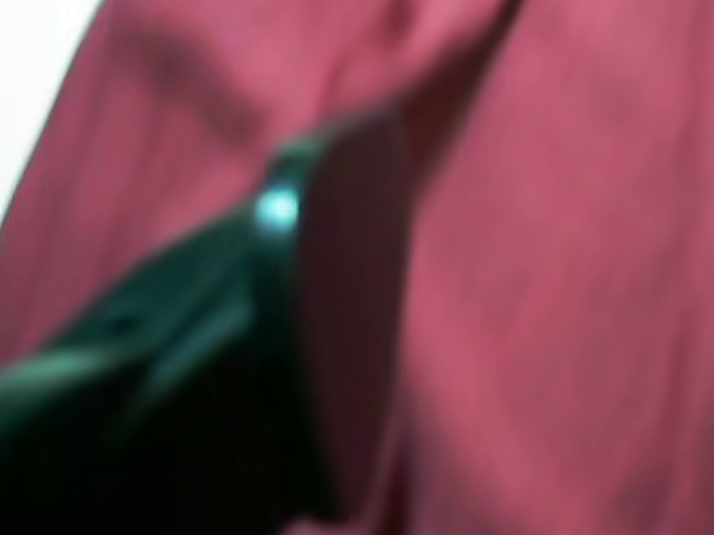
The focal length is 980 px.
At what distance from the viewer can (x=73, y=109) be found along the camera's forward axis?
0.25 metres

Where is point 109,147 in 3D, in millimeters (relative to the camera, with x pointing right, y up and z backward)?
(-53, 28, -242)

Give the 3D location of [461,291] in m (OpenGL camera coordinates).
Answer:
(0.021, -0.005, -0.192)

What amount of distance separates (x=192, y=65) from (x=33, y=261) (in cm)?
5.5

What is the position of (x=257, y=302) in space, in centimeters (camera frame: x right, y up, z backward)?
(-0.8, -0.3, -8.9)

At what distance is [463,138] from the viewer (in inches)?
7.99

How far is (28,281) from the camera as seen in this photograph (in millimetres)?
236

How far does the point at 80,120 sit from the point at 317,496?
0.17m

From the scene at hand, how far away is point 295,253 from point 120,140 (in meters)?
0.16

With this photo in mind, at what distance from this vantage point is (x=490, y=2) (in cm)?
21.2

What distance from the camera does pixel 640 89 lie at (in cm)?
19.1

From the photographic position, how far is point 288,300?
8.9 cm

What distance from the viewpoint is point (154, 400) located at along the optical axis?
3.15 inches

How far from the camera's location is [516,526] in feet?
0.56

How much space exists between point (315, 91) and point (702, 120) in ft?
0.28

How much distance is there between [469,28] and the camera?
0.21 m

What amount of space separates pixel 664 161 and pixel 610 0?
40 millimetres
